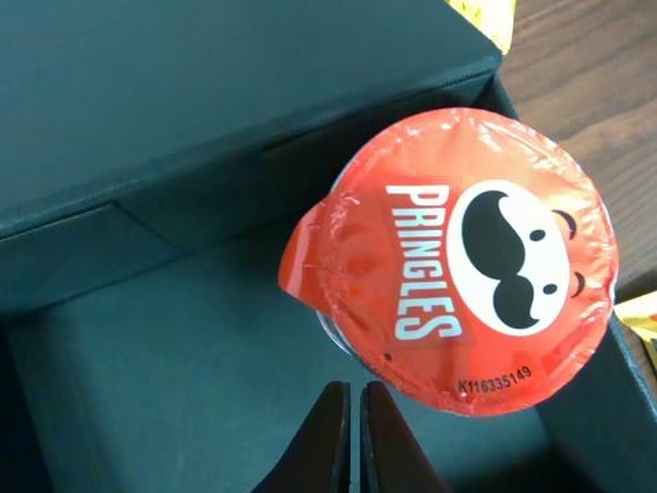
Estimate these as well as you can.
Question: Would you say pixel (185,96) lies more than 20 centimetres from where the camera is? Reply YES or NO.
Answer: NO

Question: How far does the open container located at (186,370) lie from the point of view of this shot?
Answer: around 18.5 centimetres

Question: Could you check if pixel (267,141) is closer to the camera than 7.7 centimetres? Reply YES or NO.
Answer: NO

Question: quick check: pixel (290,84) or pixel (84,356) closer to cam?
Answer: pixel (290,84)

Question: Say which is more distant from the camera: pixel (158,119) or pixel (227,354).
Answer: pixel (227,354)

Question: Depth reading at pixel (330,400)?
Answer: around 8.2 centimetres

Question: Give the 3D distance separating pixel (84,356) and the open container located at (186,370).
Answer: around 4.1 centimetres

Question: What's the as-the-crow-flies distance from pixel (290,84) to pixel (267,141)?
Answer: around 1.9 centimetres

